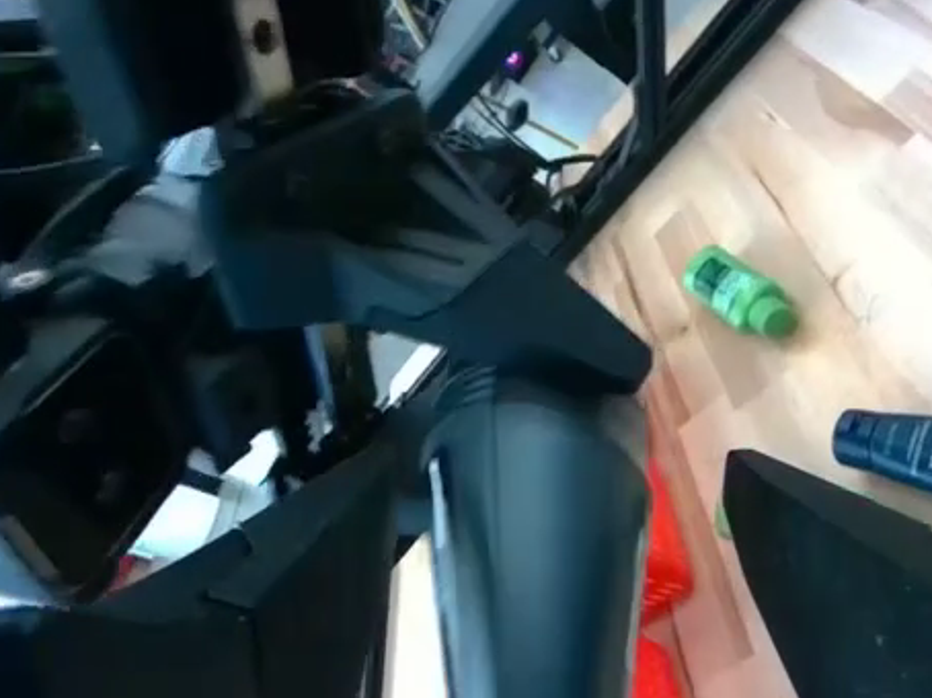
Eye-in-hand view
**Toward the cap at (855, 425), how far does the green bottle at (746, 298) need to go in each camera direction: left/right, up/down, forward/back? Give it in cm. Use signs: + is right and down and forward.**
(1.6, 6.9, -9.7)

**Does the green bottle have a width larger than 2 centimeters? Answer yes or no.**
yes

